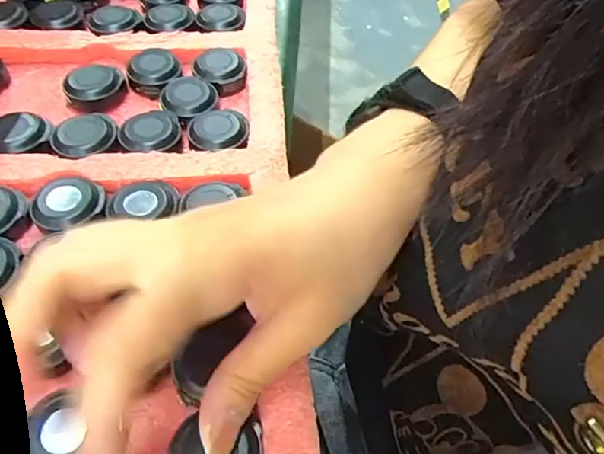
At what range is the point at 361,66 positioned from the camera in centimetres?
160.1

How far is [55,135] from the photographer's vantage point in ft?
0.793

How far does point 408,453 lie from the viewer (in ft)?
0.784

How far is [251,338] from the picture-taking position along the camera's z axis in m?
0.163

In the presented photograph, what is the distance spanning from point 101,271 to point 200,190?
0.288 ft

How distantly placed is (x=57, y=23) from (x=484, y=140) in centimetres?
25.6

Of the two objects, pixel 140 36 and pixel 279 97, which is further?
pixel 140 36

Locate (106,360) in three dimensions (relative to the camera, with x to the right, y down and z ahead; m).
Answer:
(-0.049, 0.033, 0.127)

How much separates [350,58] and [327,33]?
0.394ft

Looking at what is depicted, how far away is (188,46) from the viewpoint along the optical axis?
0.290 metres

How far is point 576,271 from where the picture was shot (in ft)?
0.422

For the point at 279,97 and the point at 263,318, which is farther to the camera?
the point at 279,97

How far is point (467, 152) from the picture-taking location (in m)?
0.170

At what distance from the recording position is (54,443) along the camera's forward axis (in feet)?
0.518

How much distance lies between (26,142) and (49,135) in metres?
0.011

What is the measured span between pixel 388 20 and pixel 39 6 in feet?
5.543

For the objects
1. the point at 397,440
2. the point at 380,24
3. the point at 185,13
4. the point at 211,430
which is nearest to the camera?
the point at 211,430

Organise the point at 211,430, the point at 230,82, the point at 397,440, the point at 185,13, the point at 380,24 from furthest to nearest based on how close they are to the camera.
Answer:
the point at 380,24 → the point at 185,13 → the point at 230,82 → the point at 397,440 → the point at 211,430

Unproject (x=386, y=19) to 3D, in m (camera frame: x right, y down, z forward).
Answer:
(0.301, -0.741, 1.828)

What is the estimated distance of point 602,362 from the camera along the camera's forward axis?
4.70 inches

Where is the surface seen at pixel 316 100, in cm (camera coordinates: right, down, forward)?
(4.2, -38.2, 154.1)

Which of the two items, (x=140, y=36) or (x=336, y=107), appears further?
(x=336, y=107)

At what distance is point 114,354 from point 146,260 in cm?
2.9
